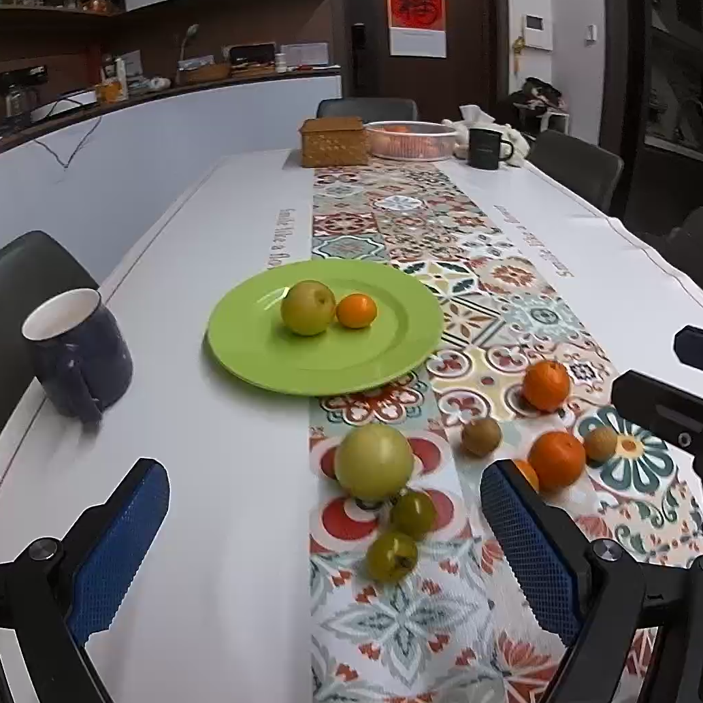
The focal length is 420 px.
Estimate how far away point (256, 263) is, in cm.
53.2
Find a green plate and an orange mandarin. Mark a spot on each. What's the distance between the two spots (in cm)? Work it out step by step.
Green plate: pixel (262, 356), depth ≈ 36.2 cm
Orange mandarin: pixel (355, 310), depth ≈ 37.9 cm
Difference across the image ≈ 9.2 cm
Depth difference = 37.9 - 36.2 = 1.7 cm
Total distance = sqrt(difference across the image^2 + depth difference^2) = sqrt(9.2^2 + 1.7^2) = 9.4 cm
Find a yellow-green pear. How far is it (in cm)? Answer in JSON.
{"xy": [307, 309], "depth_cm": 36.9}
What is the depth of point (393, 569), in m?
0.196
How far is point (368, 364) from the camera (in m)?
0.343
